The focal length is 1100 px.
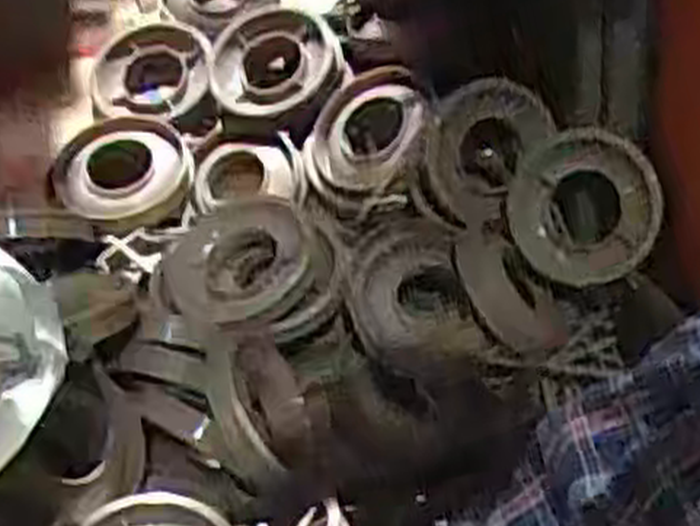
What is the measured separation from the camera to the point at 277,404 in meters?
0.911

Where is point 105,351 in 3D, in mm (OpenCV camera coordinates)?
(-186, 68, 846)

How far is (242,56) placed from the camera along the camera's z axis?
1.151 metres

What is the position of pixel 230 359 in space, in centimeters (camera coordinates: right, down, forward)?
(-9.5, 7.6, 87.8)

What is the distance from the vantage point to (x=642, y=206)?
95.0 centimetres

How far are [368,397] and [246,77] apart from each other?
399 mm

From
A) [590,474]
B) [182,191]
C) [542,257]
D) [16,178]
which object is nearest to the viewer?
[590,474]

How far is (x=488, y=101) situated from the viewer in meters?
0.987

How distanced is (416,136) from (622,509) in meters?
0.723

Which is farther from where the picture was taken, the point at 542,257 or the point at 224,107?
the point at 224,107

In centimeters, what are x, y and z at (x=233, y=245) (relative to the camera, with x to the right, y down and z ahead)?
(-9.9, -1.5, 94.8)

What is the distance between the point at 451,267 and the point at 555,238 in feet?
0.301

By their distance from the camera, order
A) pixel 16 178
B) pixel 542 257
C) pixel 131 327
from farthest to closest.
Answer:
pixel 16 178 > pixel 542 257 > pixel 131 327

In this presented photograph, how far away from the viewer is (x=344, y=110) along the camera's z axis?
1069mm

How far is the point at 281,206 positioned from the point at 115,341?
202 millimetres

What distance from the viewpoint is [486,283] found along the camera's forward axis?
37.07 inches

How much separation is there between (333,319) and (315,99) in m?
0.287

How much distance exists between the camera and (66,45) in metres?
1.186

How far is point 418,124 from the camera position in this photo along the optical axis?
1.020 metres

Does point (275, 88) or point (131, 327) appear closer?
point (131, 327)

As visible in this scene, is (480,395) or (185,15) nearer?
(480,395)

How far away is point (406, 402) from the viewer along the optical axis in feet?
3.025

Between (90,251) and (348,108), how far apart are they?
0.277 metres
